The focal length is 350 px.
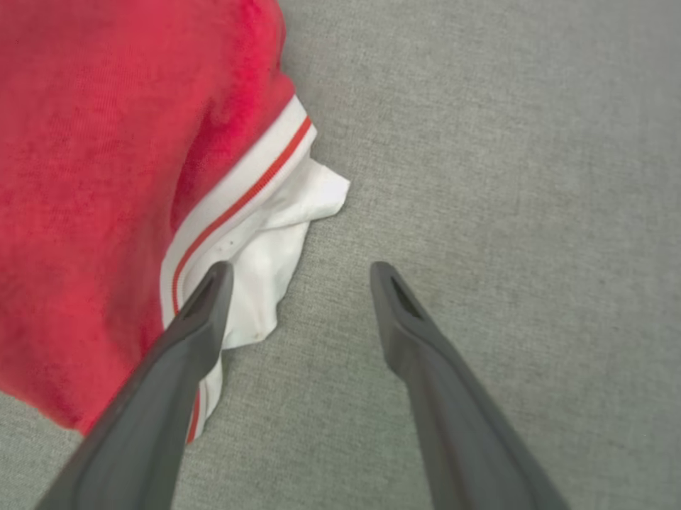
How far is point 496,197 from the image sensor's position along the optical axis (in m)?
0.177

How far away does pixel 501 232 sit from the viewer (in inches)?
6.79

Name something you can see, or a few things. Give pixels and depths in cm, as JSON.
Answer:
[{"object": "white sleeve", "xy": [277, 241], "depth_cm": 14.8}]

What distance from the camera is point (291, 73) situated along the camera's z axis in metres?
0.180

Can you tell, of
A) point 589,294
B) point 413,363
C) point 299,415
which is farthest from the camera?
point 589,294

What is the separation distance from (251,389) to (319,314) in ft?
0.139

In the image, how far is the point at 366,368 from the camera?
5.89 inches

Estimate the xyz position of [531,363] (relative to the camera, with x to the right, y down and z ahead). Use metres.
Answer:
(0.083, 0.047, 0.161)

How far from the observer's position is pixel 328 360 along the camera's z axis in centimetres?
14.8

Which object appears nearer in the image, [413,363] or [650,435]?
[413,363]

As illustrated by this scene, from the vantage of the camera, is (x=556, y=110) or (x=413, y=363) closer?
(x=413, y=363)

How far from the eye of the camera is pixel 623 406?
0.533 ft

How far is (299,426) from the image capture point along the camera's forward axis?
0.466 feet

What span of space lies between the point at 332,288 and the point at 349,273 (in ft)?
0.034

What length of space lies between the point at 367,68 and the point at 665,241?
17.4 centimetres

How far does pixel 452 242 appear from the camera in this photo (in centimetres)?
16.8

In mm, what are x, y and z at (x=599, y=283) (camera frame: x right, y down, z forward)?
(120, 13, 174)

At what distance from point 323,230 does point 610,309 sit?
13.7 centimetres
